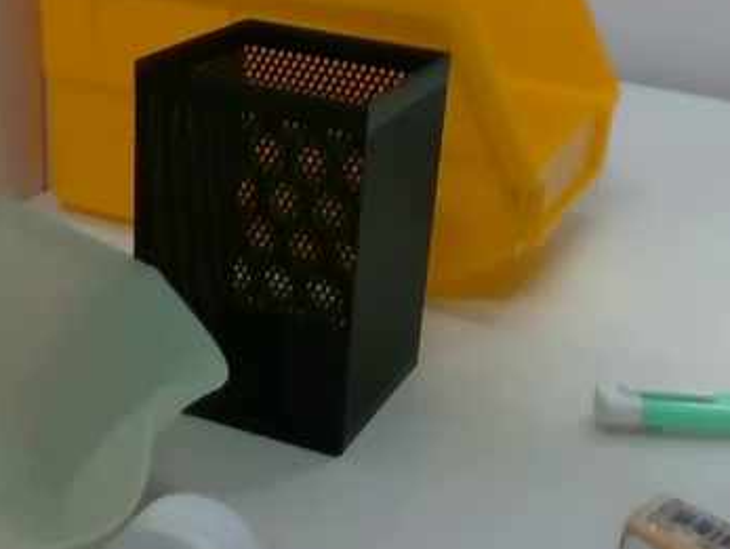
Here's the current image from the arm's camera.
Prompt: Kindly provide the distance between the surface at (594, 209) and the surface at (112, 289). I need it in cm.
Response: 30.8 cm

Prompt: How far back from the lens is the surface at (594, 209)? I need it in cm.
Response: 60.3 cm

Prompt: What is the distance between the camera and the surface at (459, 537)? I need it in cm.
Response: 34.6 cm

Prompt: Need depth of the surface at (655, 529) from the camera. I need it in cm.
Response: 33.6 cm

